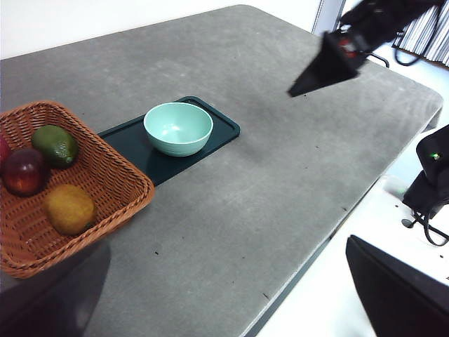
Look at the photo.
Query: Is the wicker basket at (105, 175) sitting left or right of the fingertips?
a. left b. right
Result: a.
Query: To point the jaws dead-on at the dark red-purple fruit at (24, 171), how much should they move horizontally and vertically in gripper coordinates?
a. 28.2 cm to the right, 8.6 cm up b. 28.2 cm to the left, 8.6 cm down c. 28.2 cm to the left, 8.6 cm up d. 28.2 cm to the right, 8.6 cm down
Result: b.
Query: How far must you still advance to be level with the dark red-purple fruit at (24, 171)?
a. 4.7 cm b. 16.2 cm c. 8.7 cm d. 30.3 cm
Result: d.
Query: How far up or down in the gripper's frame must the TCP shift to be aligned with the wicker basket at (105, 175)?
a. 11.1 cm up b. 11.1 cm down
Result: b.
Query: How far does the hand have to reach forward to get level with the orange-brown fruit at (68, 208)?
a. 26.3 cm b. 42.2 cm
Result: a.
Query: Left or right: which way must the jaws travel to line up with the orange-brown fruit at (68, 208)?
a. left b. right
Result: a.
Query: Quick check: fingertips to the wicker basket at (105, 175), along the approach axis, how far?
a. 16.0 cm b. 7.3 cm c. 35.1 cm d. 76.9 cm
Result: c.
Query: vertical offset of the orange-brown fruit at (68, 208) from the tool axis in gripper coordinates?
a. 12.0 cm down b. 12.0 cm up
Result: a.
